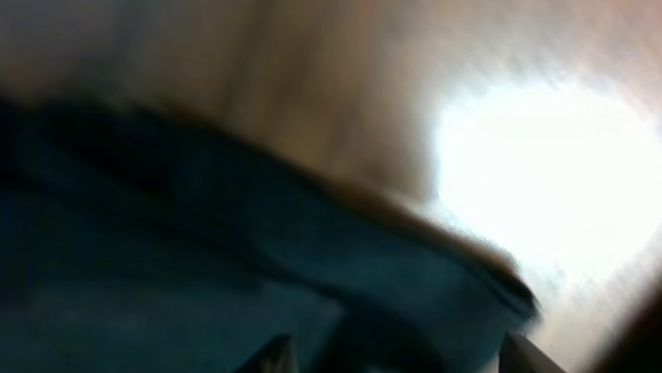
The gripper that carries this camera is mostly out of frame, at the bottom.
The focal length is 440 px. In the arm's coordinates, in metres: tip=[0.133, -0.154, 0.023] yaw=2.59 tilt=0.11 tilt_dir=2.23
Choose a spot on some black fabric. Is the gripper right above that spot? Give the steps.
Black fabric: at (163, 250)
Spot straight below the gripper: (382, 268)
Offset right in the picture ≈ -0.060 m
Offset up in the picture ≈ 0.009 m
Picture right, in the arm's axes = (cos(yaw), sin(yaw)) = (cos(2.59), sin(2.59)) = (-0.852, 0.524)
Picture up, in the arm's axes = (-sin(yaw), cos(yaw)) = (-0.524, -0.852)
Move = offset right · picture right + offset up · picture up = -0.060 · (-0.852, 0.524) + 0.009 · (-0.524, -0.852) = (0.046, -0.039) m
Target = tip + move = (0.133, -0.154) + (0.046, -0.039) = (0.179, -0.193) m
Distance to move = √(0.046² + (-0.039)²) = 0.060 m
Lined up (within 0.02 m)? 0.060 ≥ 0.02, so no
